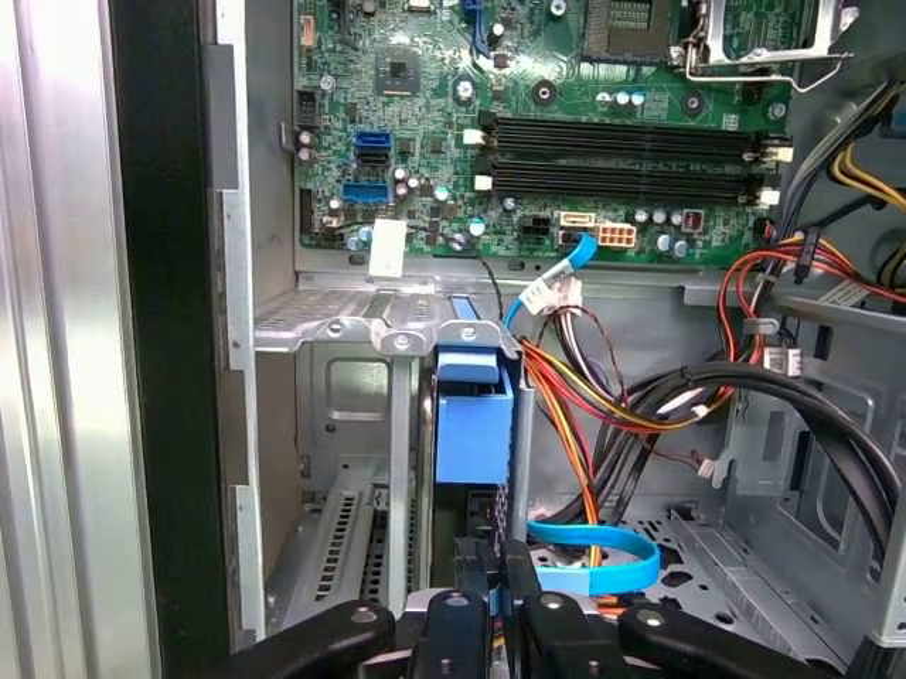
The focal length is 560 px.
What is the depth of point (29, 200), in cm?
29.1
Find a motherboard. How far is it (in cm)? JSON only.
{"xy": [511, 128], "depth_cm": 27.3}
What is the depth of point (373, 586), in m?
0.235
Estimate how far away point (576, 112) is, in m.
0.278
